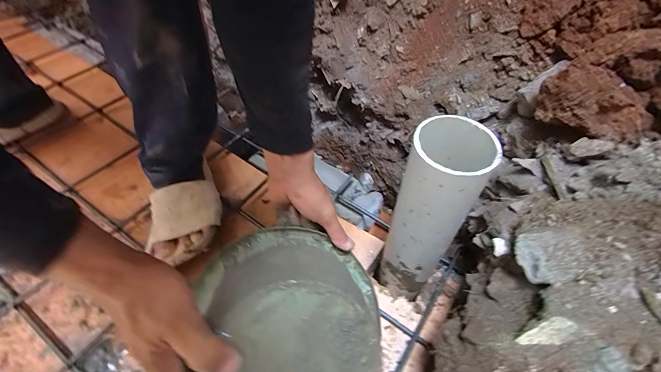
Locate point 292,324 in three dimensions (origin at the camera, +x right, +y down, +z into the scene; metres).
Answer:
(-0.033, 0.121, 0.276)

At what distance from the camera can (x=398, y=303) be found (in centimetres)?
54.7

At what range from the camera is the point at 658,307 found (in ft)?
0.927

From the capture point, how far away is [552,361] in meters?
0.314

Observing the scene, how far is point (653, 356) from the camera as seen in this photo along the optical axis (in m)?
0.274

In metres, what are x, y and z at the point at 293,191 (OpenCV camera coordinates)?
(-0.048, 0.007, 0.407)

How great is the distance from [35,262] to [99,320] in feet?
1.207

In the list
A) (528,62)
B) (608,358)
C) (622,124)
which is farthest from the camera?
(528,62)

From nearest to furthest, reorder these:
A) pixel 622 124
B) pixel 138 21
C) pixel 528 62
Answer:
pixel 138 21
pixel 622 124
pixel 528 62

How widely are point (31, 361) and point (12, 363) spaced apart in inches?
0.94

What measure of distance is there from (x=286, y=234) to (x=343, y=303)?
6.92 inches

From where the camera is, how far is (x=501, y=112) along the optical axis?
0.529m

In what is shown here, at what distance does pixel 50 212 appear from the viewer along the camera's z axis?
237 mm

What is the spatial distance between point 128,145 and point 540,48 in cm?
83.3

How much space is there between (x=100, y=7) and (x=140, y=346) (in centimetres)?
34.6

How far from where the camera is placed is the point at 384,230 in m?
0.644

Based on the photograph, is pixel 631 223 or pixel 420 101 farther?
pixel 420 101

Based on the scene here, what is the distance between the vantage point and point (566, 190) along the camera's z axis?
1.392ft

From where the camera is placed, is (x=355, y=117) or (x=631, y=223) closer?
(x=631, y=223)

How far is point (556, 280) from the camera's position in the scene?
33.4 cm

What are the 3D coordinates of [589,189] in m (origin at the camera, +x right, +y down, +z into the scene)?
(0.330, 0.004, 0.402)

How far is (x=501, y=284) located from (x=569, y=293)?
7.5 centimetres

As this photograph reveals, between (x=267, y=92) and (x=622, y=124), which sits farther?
(x=622, y=124)
